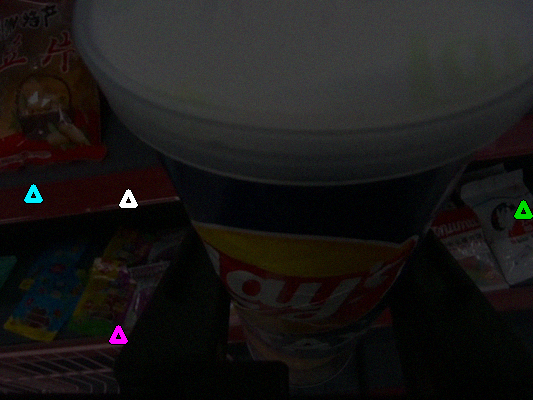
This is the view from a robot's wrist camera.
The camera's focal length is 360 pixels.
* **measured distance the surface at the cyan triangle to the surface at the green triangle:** 83.5 cm
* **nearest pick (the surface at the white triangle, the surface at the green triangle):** the surface at the white triangle
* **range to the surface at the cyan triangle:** 40.5 cm
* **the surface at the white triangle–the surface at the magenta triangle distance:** 42.9 cm
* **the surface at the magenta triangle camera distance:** 70.4 cm
